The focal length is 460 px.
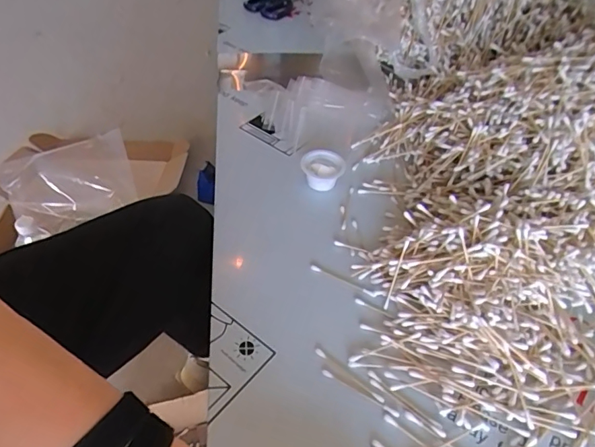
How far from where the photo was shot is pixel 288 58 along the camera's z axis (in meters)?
0.874

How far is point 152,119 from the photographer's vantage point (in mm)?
1442

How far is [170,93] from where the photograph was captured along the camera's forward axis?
1.543 metres

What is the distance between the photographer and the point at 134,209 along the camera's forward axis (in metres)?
0.503

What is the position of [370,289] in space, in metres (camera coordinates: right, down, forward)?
(0.075, 0.068, 0.469)

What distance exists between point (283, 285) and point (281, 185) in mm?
171

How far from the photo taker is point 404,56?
71.5cm

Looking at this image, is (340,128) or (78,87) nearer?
(340,128)

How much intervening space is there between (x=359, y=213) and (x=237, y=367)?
0.761 ft

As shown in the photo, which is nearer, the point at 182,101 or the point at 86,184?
the point at 86,184

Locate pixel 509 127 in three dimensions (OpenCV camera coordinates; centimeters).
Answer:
(23.4, -10.6, 50.6)

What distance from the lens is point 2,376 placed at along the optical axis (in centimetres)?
24.0

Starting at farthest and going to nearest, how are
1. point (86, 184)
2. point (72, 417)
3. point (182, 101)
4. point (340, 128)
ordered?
point (182, 101), point (86, 184), point (340, 128), point (72, 417)

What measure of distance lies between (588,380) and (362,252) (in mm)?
234

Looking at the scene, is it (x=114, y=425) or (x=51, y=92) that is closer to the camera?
(x=114, y=425)

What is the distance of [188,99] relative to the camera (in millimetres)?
1496

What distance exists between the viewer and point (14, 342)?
0.251 meters

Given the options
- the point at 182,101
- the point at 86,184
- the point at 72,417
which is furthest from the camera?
the point at 182,101

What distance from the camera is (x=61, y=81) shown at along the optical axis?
1.623 meters

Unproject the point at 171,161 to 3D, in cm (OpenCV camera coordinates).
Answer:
(-34.6, -17.1, 125.4)

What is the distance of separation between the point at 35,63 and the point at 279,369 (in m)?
1.751

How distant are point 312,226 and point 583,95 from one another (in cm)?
31.7

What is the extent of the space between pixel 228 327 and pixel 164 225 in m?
0.146
